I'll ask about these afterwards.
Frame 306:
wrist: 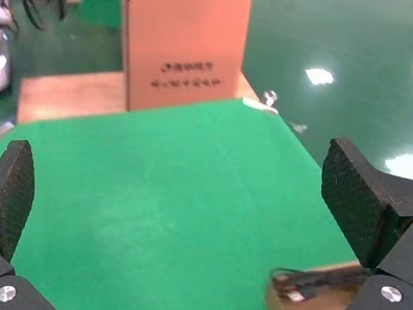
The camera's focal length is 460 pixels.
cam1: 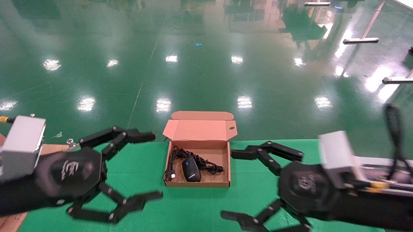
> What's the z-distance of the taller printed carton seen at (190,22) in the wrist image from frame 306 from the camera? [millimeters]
1371
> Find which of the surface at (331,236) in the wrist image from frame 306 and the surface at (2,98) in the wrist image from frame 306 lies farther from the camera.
surface at (2,98) in the wrist image from frame 306
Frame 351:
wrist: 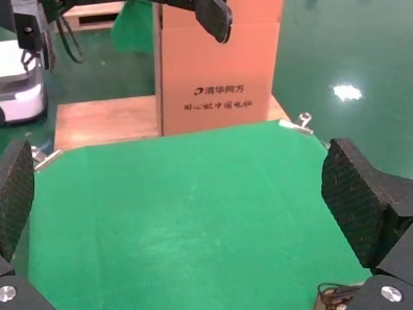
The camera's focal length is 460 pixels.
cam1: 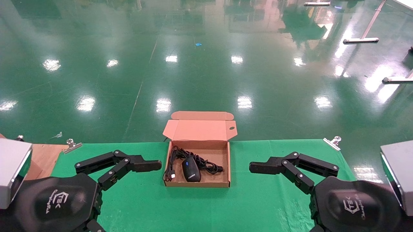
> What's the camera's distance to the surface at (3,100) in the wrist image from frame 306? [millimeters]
1972
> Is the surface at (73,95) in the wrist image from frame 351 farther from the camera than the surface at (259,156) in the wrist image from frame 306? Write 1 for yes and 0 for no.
1
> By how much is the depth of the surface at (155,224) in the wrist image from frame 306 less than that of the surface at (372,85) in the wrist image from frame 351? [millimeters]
1619
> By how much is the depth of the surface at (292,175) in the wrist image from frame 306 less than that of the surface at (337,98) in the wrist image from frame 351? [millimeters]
1391
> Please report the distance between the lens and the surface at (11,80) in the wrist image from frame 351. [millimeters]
1910
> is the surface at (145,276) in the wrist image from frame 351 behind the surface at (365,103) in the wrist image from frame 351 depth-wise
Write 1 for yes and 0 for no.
0
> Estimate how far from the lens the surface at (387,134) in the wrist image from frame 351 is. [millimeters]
2003
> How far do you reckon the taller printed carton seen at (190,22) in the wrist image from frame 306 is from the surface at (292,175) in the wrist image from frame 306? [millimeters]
732
